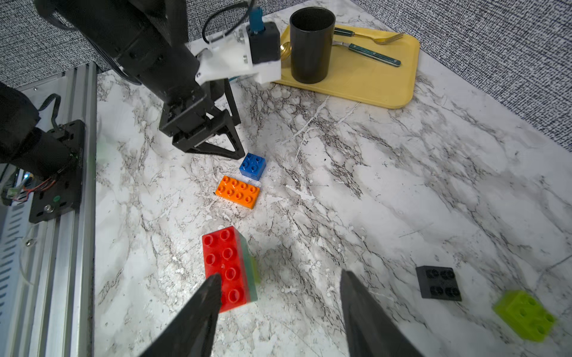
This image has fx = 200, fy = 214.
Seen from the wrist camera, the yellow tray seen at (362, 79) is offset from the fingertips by 17.0 centimeters to the right.
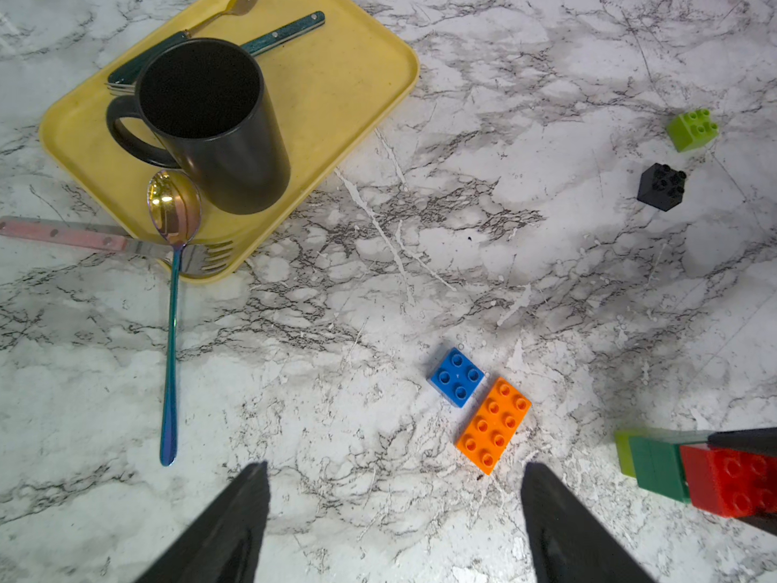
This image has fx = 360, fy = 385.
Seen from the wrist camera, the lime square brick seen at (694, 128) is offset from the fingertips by 30.0 centimeters to the right.
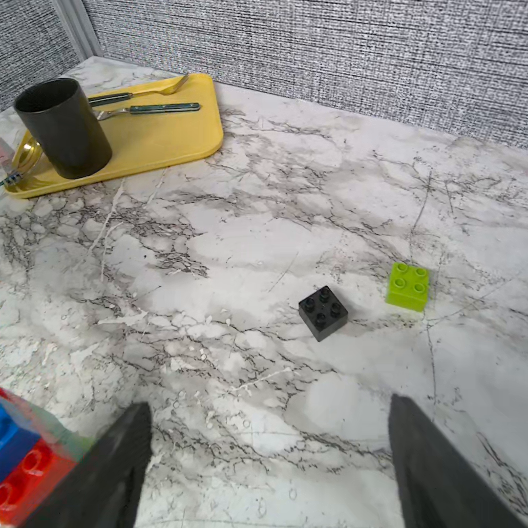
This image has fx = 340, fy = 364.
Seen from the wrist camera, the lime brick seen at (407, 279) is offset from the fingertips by 12.4 centimeters to the right.
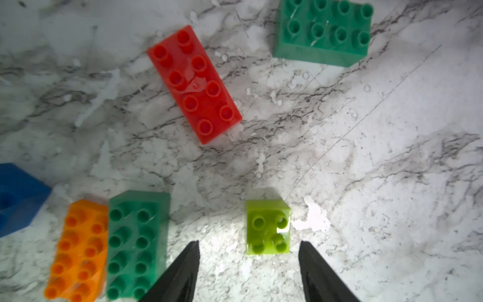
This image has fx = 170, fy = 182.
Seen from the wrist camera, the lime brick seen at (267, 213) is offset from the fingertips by 1.4 centimeters to the right.
